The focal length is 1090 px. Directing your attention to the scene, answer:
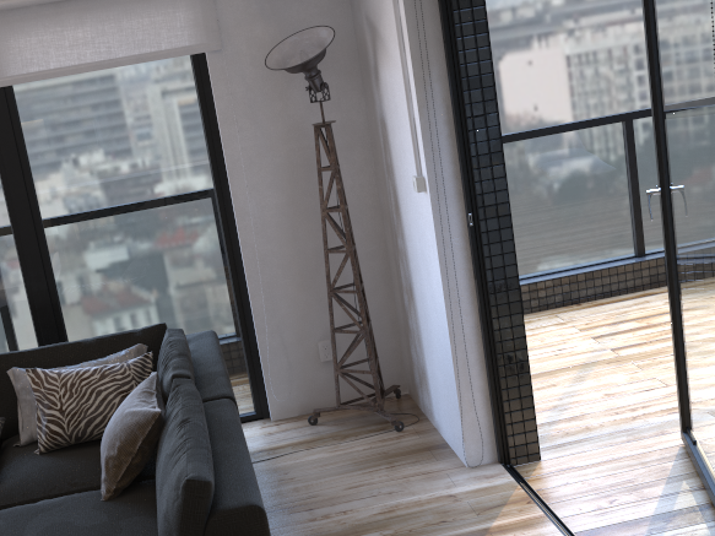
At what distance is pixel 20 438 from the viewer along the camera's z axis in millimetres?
4327

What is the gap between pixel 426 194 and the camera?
425cm

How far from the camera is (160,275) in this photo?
5.13m

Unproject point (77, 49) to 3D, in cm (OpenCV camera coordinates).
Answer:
(-124, -97, 476)

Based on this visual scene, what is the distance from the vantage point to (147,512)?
3.58m

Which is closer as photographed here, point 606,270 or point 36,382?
point 36,382

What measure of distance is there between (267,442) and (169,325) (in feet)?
2.42

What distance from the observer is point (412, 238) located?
4.63 m

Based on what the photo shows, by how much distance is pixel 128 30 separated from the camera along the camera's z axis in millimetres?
4791

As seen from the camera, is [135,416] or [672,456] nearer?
[135,416]

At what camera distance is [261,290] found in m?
5.15

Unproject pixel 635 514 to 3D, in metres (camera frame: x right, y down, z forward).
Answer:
(0.99, 0.88, 3.95)

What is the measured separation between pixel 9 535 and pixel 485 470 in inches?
74.0

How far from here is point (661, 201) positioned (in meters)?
4.22

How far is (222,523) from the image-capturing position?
9.84 feet

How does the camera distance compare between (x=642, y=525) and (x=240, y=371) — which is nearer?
(x=642, y=525)

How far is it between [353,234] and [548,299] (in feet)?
5.93

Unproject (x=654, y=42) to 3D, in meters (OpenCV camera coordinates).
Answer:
(1.08, -0.82, 4.04)

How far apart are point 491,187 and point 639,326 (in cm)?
213

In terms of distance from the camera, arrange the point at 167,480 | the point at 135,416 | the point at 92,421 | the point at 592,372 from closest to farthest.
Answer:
the point at 167,480
the point at 135,416
the point at 92,421
the point at 592,372

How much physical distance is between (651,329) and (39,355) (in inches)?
127

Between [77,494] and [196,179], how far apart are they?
1.77m

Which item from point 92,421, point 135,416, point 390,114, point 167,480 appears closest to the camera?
point 167,480
